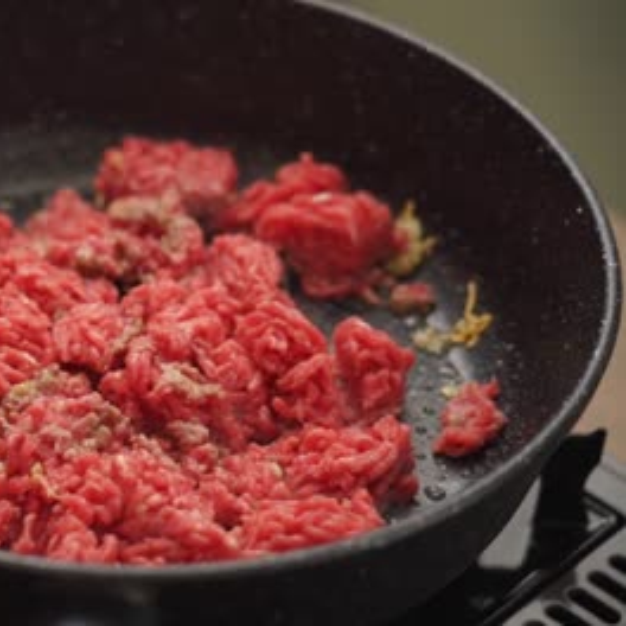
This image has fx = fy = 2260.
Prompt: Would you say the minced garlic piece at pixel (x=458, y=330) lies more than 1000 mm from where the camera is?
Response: no

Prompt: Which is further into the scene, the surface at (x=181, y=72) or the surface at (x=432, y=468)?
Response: the surface at (x=181, y=72)

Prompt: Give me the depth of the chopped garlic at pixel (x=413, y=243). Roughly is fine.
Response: 675 mm

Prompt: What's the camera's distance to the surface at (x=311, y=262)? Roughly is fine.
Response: 665 mm

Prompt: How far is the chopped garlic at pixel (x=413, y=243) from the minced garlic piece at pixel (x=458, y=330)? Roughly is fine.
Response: 37 mm

